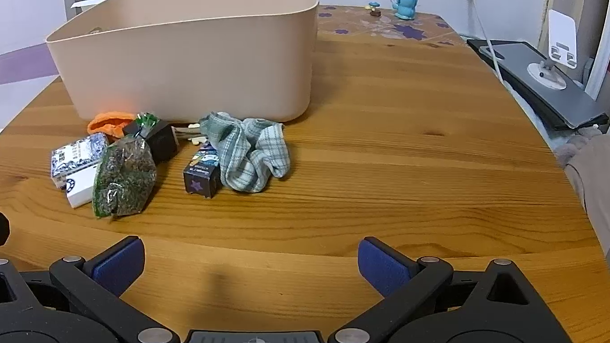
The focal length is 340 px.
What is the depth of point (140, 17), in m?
0.448
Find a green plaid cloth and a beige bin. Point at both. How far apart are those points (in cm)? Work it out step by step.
Green plaid cloth: at (252, 148), depth ≈ 26.6 cm
Beige bin: at (182, 51), depth ≈ 27.8 cm
Difference in the image plane ≈ 10.6 cm
Depth difference = 27.8 − 26.6 = 1.2 cm
Distance = √(difference in the image plane² + depth difference²) = √(10.6² + 1.2²) = 10.7 cm
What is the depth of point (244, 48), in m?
0.272
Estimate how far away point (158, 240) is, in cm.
23.6
